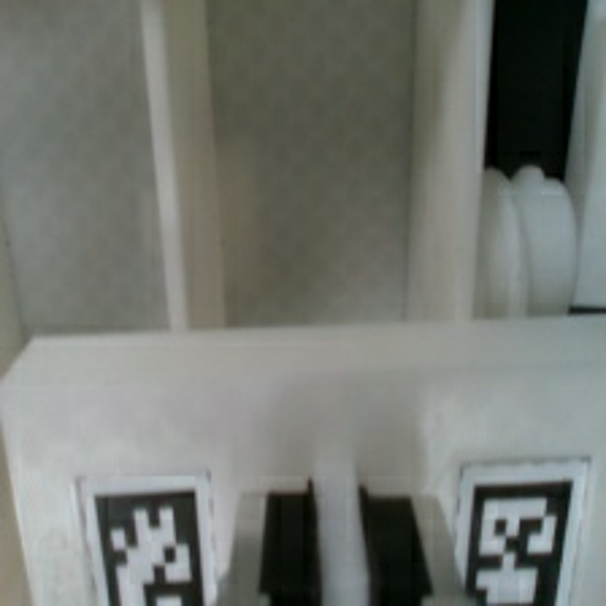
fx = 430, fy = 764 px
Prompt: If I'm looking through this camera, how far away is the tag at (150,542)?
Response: The z-distance from the camera to the tag at (150,542) is 7.4 centimeters.

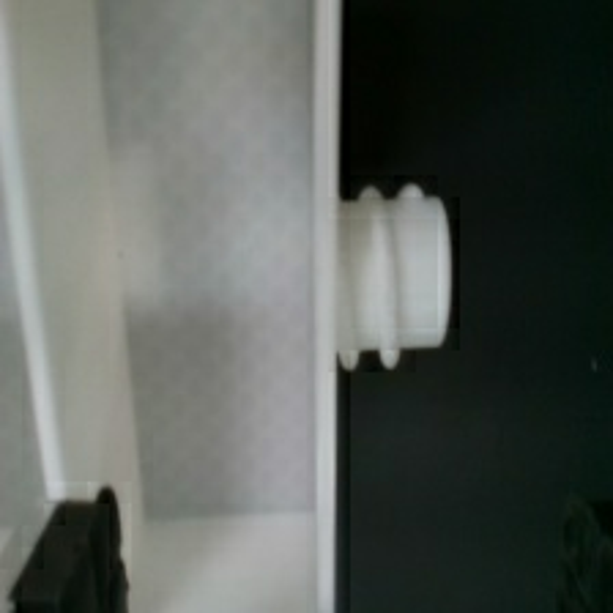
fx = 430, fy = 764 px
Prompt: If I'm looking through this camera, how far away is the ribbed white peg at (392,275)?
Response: The z-distance from the camera to the ribbed white peg at (392,275) is 9.5 centimeters.

